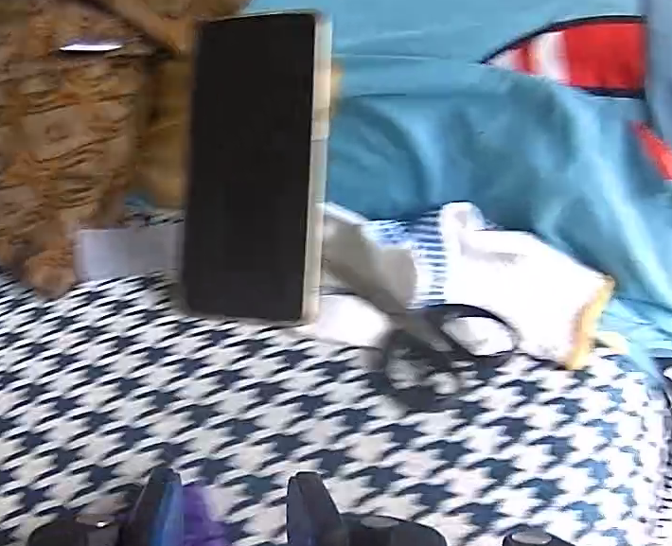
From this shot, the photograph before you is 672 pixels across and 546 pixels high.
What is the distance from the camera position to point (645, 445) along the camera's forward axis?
321 millimetres

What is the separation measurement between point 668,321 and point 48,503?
34.0 centimetres

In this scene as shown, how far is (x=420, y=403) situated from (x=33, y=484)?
178 millimetres

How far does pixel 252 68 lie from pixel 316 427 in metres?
0.190

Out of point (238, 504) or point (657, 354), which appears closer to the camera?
point (238, 504)

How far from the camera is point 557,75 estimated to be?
1.076 ft

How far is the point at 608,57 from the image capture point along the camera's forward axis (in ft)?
1.044

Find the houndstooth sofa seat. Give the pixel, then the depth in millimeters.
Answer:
(36,414), 319 millimeters

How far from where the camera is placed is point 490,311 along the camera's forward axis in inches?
13.21

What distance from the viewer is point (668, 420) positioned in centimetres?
36.3

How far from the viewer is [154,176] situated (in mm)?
449

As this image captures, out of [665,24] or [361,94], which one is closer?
[665,24]

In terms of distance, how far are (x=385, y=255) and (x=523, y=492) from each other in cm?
14.4

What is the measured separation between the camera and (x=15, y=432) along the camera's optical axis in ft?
1.013

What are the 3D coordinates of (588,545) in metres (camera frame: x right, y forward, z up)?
(0.107, 0.262, -0.108)

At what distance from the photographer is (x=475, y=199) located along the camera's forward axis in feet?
1.243

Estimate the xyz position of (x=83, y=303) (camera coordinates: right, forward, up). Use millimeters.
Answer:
(-146, 391, -17)

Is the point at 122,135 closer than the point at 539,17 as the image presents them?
No
